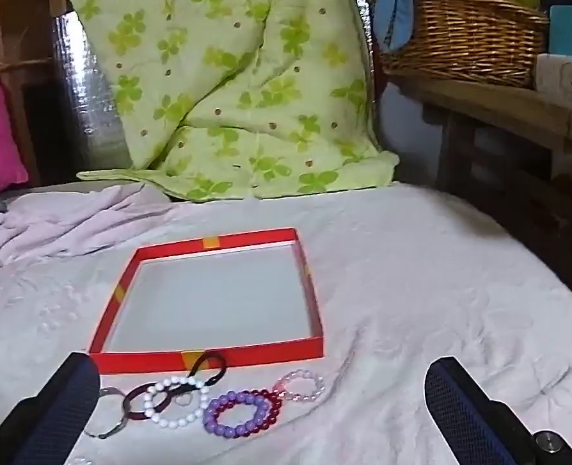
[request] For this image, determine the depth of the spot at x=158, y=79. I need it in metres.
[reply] about 1.020 m
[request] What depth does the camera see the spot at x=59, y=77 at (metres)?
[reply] about 1.077 m
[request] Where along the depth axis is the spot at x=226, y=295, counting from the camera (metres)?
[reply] about 0.519 m
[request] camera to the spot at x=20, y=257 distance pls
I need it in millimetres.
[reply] about 722 mm
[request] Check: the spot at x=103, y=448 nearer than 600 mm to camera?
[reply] yes
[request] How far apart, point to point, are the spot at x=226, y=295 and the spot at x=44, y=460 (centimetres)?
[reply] about 45.8 cm
